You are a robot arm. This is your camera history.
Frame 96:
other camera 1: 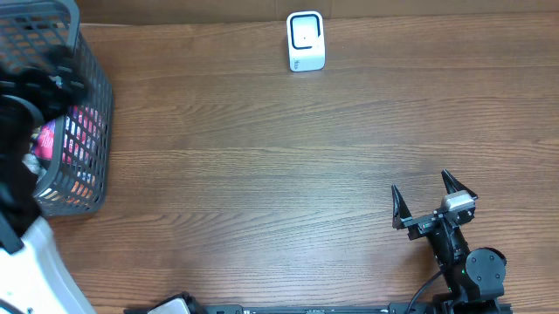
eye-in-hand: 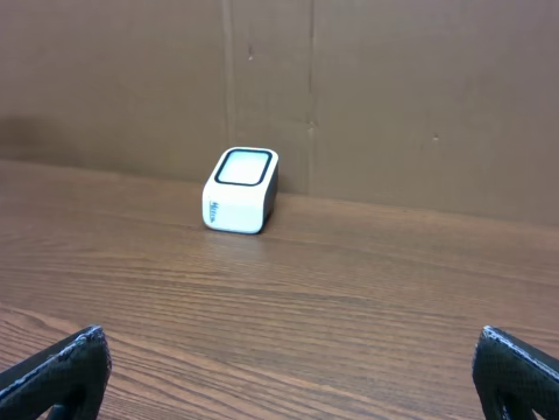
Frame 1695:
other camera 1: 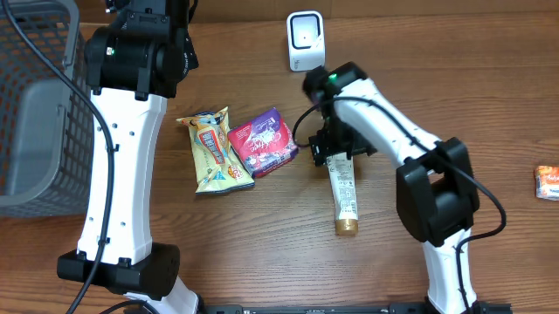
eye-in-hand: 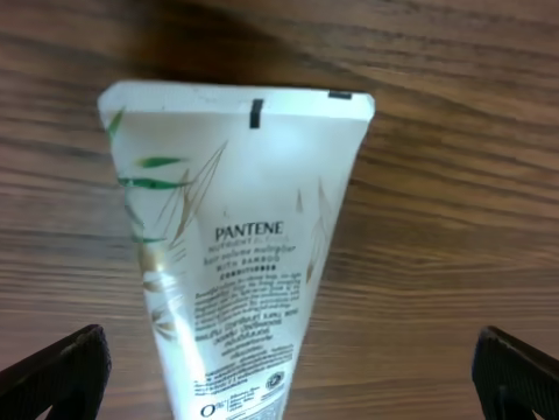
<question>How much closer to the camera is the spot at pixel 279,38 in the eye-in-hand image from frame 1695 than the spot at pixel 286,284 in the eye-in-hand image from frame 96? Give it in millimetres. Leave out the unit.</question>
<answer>322</answer>
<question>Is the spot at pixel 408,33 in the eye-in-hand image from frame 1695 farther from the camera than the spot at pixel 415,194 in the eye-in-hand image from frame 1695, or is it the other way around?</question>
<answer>spot at pixel 415,194 in the eye-in-hand image from frame 1695</answer>
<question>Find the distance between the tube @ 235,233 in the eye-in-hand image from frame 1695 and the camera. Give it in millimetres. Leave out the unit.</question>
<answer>110</answer>
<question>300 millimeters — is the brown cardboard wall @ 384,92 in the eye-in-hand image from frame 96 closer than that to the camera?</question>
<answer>No</answer>
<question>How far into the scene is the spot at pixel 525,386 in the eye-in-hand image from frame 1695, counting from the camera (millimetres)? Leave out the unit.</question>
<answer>74</answer>
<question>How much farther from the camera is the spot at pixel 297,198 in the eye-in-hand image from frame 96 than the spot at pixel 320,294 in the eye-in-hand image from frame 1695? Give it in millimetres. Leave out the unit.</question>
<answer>475</answer>
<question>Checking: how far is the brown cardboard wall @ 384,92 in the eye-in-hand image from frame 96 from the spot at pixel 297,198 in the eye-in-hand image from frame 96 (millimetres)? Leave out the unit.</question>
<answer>218</answer>
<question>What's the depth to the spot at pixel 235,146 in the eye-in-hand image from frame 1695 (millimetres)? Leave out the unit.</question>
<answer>99</answer>
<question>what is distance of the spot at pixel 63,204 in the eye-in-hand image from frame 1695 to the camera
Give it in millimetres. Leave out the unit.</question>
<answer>129</answer>
